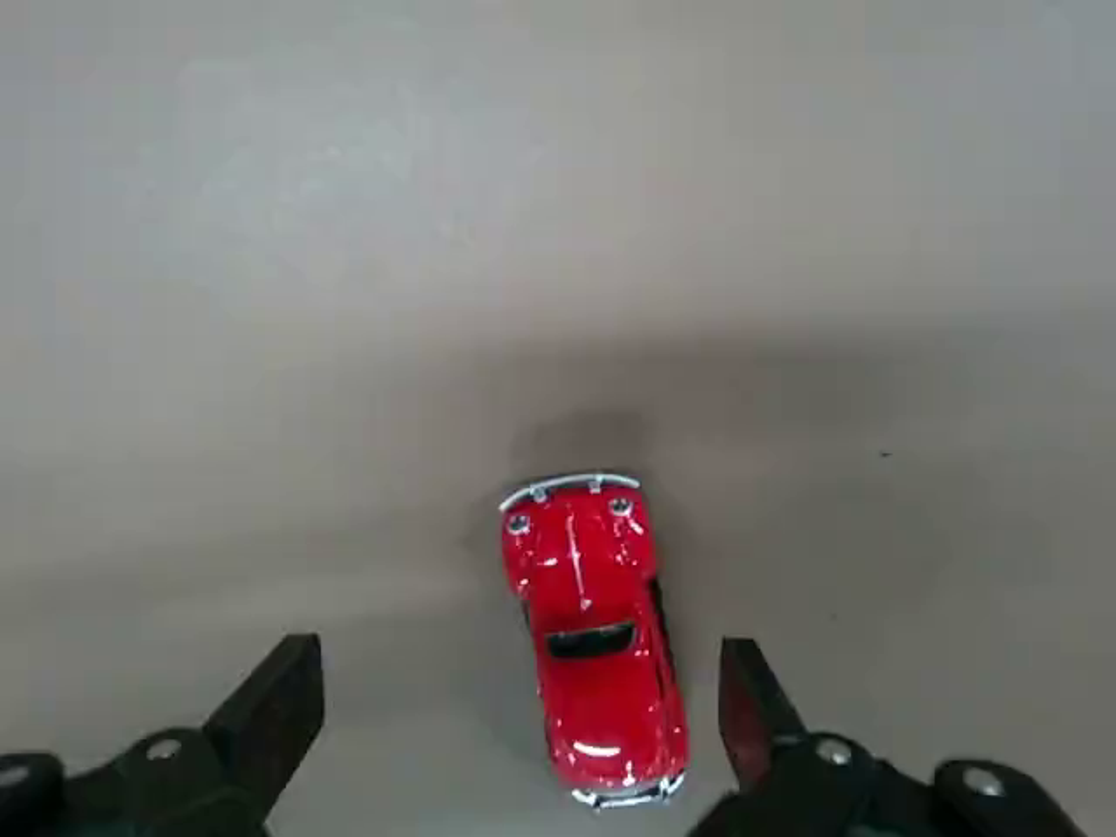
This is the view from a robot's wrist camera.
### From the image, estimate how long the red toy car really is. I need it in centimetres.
10.9 centimeters end to end.

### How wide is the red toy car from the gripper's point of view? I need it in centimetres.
I'd put it at 4.0 centimeters.

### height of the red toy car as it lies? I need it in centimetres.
It's 3.3 centimeters tall.

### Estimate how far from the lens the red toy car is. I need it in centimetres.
I'd say 19.6 centimeters.

